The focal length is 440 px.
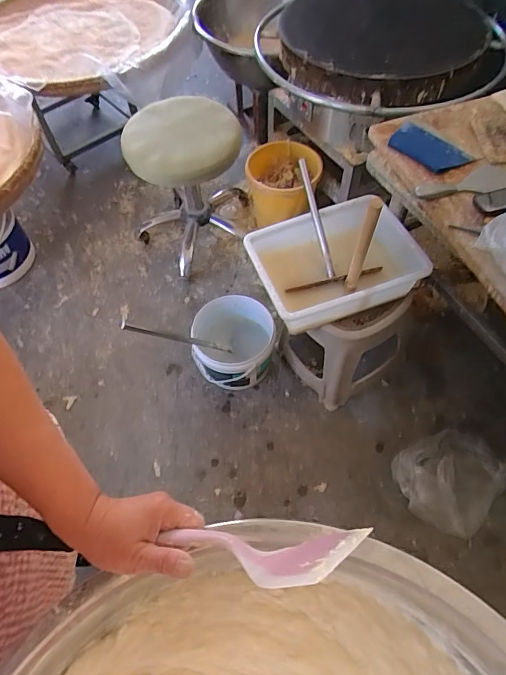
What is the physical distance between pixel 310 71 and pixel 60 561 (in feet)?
3.747

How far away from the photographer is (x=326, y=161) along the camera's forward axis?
132.9 cm

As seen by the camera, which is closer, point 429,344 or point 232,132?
point 232,132

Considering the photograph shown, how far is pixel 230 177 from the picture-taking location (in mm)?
1655

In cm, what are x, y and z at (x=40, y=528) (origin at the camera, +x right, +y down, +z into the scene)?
(-21.4, 19.2, 43.8)

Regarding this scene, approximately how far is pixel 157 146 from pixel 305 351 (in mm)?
715

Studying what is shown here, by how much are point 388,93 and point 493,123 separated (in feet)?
0.826

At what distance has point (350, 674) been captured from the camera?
1.331 feet

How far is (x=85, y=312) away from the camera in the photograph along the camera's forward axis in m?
1.460

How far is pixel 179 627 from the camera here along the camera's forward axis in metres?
0.423

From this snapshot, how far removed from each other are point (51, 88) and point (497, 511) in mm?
1828

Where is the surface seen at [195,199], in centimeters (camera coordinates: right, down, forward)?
(-19.0, -45.6, 144.4)

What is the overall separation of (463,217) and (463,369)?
0.546 meters

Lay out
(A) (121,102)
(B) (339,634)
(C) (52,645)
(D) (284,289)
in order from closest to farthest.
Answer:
(C) (52,645) → (B) (339,634) → (D) (284,289) → (A) (121,102)

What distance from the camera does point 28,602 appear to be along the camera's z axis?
1.645 feet

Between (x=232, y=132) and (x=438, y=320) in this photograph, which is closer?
(x=232, y=132)

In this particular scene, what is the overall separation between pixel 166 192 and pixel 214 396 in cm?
88.3

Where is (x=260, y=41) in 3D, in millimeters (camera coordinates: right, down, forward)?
(22, -854, 1260)

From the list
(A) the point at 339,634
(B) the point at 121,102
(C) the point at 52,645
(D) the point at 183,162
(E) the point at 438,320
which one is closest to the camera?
(C) the point at 52,645

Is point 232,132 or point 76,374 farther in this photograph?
point 76,374

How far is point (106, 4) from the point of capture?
1772 millimetres

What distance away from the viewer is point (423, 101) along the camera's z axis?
1016mm

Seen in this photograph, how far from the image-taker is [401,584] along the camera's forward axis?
1.270 ft
